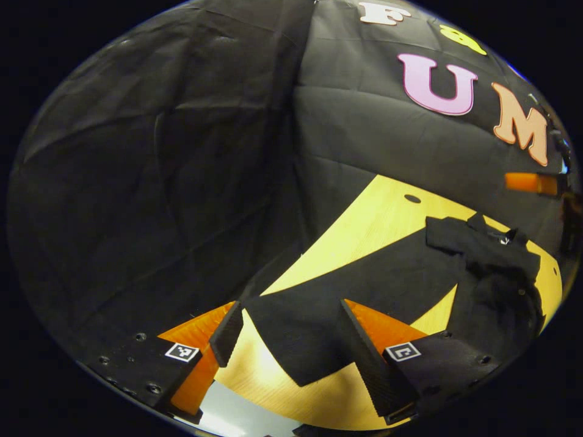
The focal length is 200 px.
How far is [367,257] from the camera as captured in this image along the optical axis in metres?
0.258

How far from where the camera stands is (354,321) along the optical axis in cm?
10.1

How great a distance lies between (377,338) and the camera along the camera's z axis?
77 millimetres

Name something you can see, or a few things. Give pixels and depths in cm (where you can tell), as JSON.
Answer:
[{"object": "tiny white tag", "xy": [505, 240]}, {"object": "table", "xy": [372, 224], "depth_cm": 34.0}, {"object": "black garment", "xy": [390, 285], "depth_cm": 21.1}]

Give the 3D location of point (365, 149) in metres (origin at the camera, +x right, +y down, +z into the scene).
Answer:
(0.277, -0.291, 0.640)

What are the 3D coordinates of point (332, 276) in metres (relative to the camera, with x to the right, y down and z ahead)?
(0.051, 0.082, 0.229)

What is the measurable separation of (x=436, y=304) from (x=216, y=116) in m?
0.565

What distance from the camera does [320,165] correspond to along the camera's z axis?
77.4cm

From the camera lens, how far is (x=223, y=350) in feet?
0.261

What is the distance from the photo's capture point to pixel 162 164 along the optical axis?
0.966 ft

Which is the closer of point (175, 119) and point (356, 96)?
point (175, 119)

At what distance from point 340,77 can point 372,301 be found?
32.18 inches

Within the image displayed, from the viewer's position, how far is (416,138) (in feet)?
1.684

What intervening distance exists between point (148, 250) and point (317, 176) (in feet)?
2.297

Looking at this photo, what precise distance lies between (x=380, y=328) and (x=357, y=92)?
0.781 m

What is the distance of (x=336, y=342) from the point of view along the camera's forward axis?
0.148 meters

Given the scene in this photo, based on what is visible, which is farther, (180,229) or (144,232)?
(180,229)
